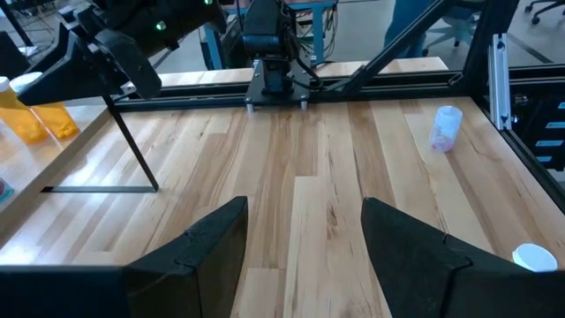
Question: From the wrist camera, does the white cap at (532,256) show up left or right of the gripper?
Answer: right

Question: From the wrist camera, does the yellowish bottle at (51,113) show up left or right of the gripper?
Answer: left

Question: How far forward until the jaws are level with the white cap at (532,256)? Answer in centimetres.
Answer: 9.7

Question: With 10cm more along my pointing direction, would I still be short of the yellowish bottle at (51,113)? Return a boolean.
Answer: True

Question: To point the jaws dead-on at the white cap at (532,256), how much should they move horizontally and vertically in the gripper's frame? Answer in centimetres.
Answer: 19.4 right, 9.8 down

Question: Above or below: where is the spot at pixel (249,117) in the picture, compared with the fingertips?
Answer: Above

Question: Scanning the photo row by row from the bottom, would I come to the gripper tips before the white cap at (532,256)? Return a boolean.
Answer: False

